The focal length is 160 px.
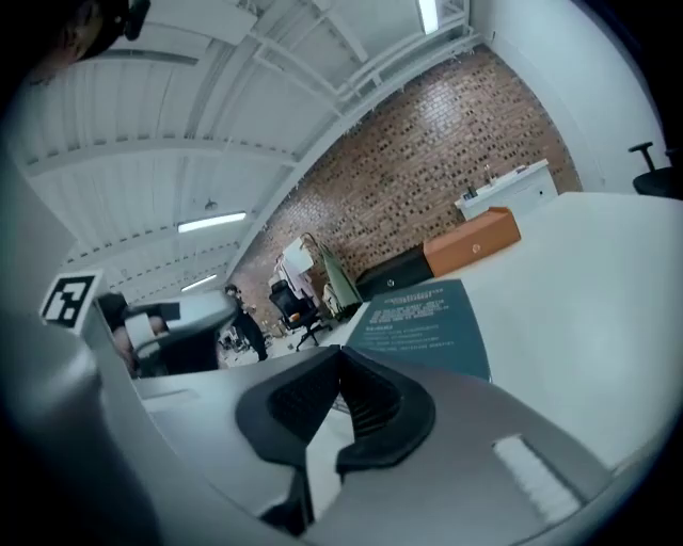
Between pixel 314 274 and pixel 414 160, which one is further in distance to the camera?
pixel 314 274

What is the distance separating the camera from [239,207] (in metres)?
2.836

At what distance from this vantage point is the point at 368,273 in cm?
53.2

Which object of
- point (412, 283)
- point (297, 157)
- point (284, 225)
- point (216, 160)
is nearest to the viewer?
point (412, 283)

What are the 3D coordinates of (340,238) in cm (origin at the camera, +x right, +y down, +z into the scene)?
(-2.4, -47.8, 250.7)

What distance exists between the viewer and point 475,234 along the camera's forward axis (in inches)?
12.01

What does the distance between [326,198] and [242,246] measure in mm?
3006

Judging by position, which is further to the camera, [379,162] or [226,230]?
[226,230]

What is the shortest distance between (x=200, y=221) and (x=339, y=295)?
7.725 ft

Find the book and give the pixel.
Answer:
[422,320]

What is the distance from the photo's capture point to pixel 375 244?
2271 mm

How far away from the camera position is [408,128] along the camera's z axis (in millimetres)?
1517

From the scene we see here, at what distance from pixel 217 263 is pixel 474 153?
6.588 m

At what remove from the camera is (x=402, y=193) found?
1.850m

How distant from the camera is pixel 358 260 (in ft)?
8.200

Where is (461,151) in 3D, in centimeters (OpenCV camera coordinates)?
(136.0, -133.4, 134.4)

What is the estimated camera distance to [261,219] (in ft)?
10.629

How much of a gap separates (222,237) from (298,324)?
299.8 cm
